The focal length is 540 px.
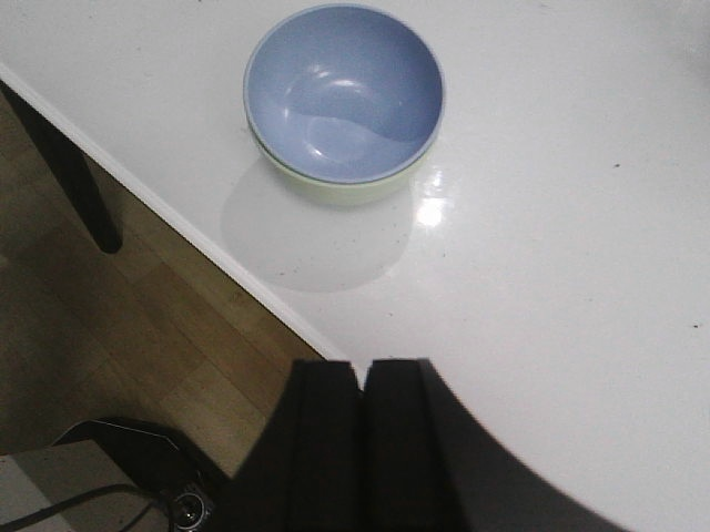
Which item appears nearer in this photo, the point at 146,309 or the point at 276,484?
the point at 276,484

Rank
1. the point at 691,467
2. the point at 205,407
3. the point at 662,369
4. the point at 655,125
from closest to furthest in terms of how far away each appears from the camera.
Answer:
the point at 691,467
the point at 662,369
the point at 655,125
the point at 205,407

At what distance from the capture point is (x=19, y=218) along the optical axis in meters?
1.24

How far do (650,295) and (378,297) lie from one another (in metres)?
0.19

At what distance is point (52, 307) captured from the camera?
3.764 feet

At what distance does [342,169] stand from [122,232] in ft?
3.19

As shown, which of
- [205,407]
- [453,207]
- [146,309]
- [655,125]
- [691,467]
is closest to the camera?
[691,467]

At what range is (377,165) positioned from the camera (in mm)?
404

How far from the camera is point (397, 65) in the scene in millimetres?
403

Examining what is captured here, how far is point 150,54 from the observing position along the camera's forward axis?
47.3 cm

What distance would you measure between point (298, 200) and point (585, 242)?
214 mm

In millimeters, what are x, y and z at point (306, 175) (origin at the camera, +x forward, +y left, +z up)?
(349, 29, 50)

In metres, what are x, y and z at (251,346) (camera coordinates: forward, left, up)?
(1.124, 0.206, -0.192)

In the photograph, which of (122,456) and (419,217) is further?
(122,456)

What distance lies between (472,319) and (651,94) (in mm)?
278

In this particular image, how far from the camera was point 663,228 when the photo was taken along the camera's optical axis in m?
0.41

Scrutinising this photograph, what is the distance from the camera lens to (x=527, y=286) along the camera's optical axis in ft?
1.26

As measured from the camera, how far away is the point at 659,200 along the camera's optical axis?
425mm

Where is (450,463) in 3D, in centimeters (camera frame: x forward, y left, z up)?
(8.0, -1.4, -3.1)

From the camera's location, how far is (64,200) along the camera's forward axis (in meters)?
1.27

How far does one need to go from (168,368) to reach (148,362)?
0.139ft

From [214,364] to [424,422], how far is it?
1069 mm

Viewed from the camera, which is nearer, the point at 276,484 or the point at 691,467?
the point at 276,484
